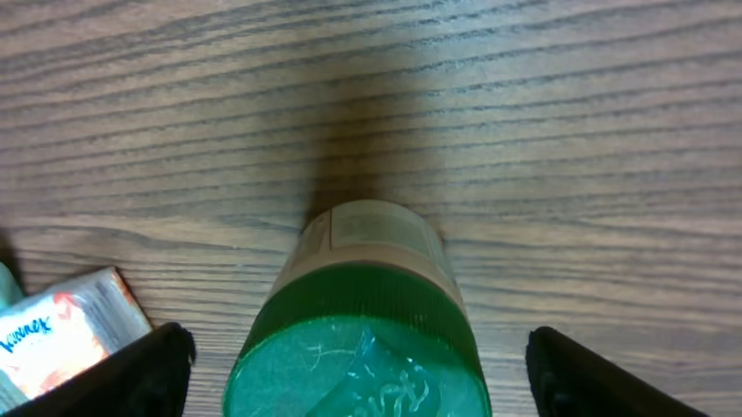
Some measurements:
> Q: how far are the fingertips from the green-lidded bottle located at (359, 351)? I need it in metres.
~0.016 m
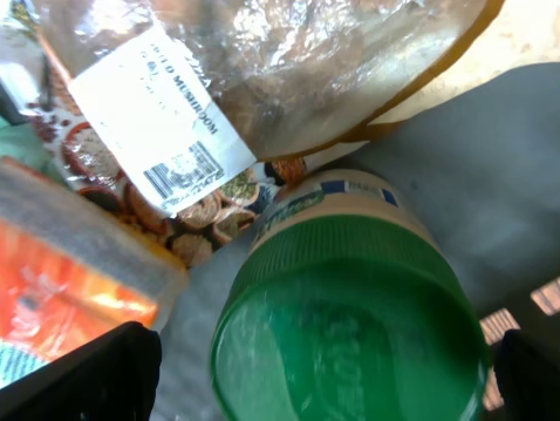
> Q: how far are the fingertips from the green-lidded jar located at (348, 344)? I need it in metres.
~0.017 m
